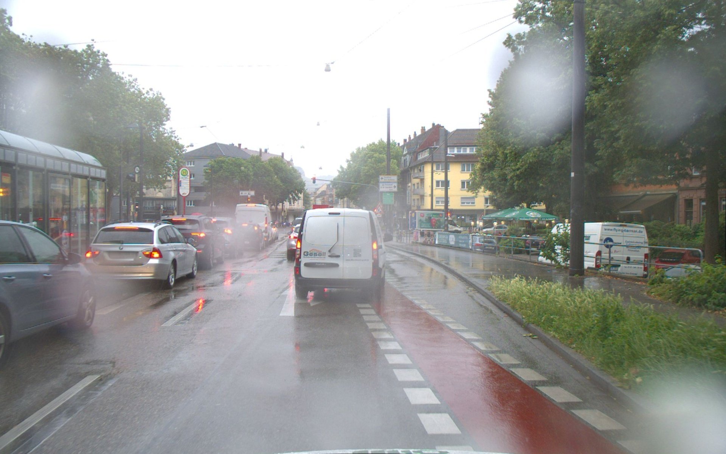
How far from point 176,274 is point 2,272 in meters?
7.84

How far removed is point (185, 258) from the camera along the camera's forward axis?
14603 millimetres

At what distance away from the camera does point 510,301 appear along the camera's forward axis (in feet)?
33.7

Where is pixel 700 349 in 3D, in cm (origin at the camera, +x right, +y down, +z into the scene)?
(291, 106, 536)

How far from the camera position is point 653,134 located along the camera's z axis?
24.8m

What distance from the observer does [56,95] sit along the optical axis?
56611mm

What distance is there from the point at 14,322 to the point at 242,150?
5481cm

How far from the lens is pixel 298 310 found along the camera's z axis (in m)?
11.5

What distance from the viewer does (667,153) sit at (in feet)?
80.2

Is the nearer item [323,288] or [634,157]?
[323,288]

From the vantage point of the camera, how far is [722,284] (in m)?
10.6

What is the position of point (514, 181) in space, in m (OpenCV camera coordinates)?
(8.77, -2.42, 36.69)

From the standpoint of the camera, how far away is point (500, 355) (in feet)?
24.0

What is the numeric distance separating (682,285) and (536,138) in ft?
80.5

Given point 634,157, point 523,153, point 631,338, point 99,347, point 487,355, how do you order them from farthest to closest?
point 523,153, point 634,157, point 99,347, point 487,355, point 631,338

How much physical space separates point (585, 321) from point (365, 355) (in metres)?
4.66

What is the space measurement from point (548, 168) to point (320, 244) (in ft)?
89.3

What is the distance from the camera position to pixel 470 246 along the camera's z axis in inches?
1243

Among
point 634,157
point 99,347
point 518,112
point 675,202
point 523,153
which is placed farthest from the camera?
point 675,202

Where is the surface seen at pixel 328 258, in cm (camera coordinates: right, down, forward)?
(-76, 63, 1155)

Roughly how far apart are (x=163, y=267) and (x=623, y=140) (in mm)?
21323

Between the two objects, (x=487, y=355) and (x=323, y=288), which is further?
(x=323, y=288)

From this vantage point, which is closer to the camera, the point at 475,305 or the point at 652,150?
the point at 475,305
